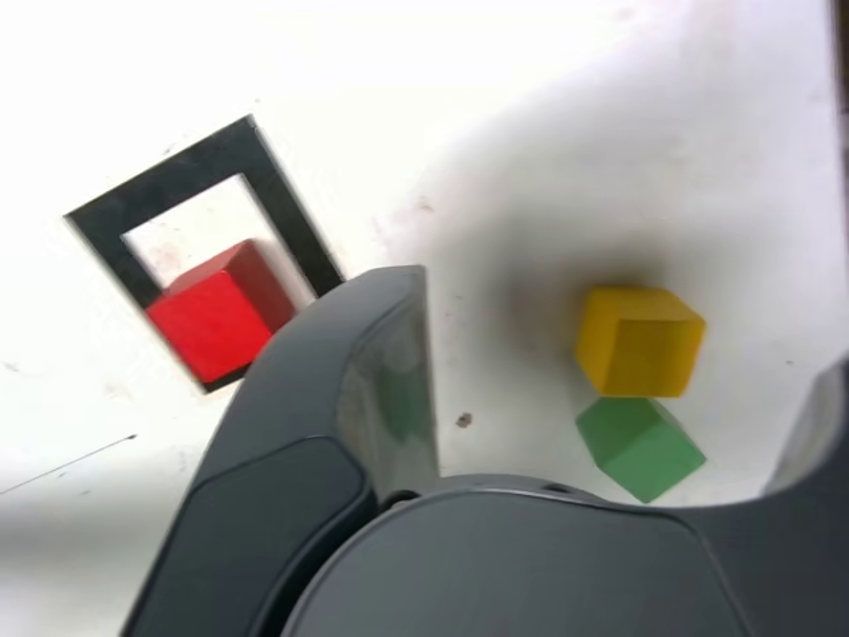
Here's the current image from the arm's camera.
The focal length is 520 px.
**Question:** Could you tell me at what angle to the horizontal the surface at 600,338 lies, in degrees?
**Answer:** 89 deg

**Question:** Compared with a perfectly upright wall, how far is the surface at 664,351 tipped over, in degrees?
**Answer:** 88 deg

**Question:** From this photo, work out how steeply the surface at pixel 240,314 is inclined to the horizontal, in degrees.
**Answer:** 3 deg

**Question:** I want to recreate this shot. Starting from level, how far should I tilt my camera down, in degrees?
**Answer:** 64 deg

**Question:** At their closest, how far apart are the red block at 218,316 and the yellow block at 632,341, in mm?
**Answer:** 138 mm

